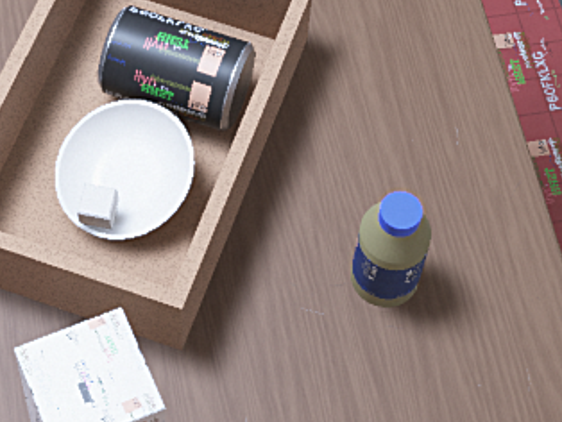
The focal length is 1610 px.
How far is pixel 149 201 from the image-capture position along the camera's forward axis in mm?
1251

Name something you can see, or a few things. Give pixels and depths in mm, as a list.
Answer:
- bowl (127, 163): 1265 mm
- block (97, 206): 1217 mm
- bottle (391, 251): 1165 mm

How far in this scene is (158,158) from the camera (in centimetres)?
126.0

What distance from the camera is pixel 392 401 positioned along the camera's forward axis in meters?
1.202

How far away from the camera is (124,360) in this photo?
97.0 centimetres

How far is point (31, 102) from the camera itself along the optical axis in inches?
50.90

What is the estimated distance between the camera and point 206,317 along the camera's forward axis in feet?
4.019

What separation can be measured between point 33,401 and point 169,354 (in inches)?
9.58

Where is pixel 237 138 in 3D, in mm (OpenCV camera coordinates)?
(-33, -55, 1213)

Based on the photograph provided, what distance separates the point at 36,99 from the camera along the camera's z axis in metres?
1.304

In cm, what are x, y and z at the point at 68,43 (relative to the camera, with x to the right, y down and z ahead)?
(-17.6, -13.9, 133.1)

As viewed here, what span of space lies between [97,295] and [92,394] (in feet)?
0.733

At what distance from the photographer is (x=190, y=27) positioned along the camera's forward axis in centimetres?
126.3
